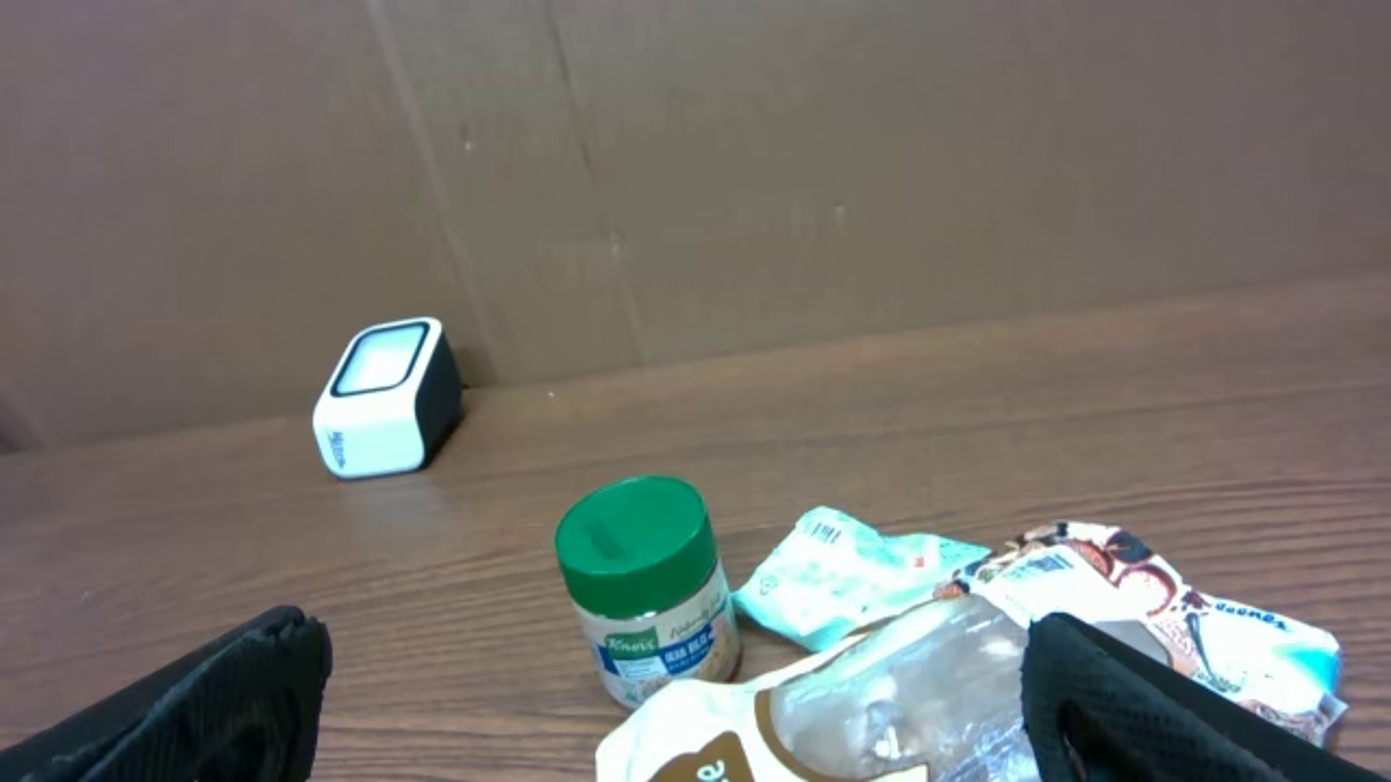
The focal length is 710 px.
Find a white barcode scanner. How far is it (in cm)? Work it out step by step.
Position in the image: (387, 411)
Opposite edges: (313, 412), (460, 385)
Size in pixels = sqrt((460 - 313)^2 + (412 - 385)^2) = 149 px
Physical size: about 11.9 cm
Distance from the camera = focal length * physical size / size in pixels = 710 * 11.9 / 149 = 56.7 cm
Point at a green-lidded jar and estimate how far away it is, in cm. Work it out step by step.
Position in the image: (635, 535)
Opposite edges: (617, 484), (676, 677)
Size in pixels = sqrt((676 - 617)^2 + (677 - 484)^2) = 202 px
Physical size: about 8.4 cm
Distance from the camera = focal length * physical size / size in pixels = 710 * 8.4 / 202 = 29.5 cm
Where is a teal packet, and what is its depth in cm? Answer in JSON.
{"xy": [842, 576], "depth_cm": 32.9}
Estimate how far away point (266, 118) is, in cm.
60.4
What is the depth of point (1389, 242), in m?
0.522
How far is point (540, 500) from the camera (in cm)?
48.5
